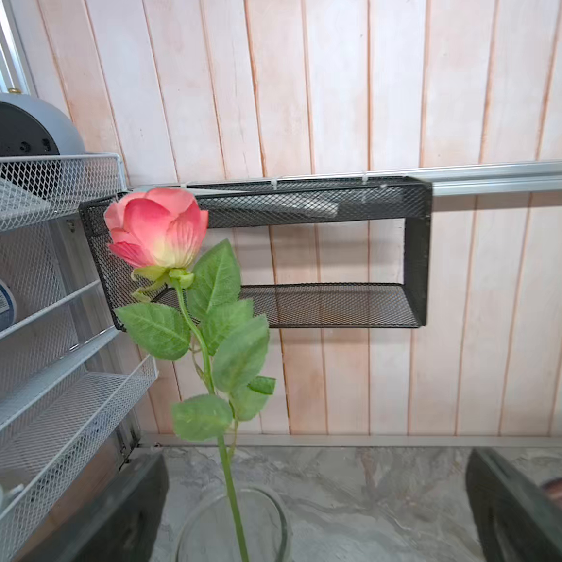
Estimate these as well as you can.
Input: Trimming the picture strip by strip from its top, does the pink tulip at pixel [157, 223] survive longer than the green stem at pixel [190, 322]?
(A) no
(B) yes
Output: A
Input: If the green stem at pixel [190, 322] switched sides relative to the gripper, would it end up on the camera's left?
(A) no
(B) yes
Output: A
